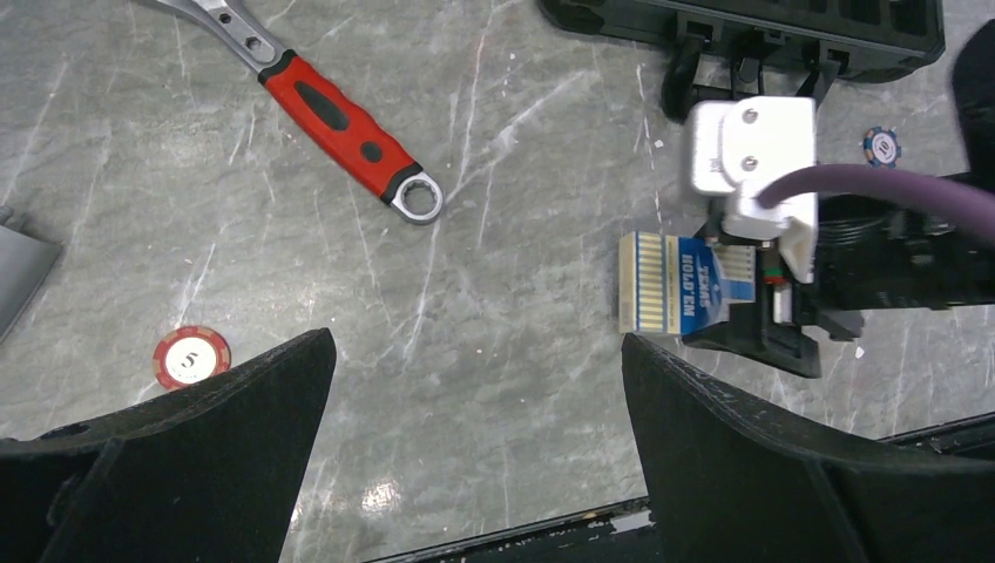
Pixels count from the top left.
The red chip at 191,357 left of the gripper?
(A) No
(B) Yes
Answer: B
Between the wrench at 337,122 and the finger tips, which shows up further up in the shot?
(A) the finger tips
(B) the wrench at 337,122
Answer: B
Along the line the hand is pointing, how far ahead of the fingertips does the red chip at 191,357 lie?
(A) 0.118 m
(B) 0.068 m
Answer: B
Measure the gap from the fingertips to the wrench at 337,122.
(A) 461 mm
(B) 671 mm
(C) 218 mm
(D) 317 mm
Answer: C
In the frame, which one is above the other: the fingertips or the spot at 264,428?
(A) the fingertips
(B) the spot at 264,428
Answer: A
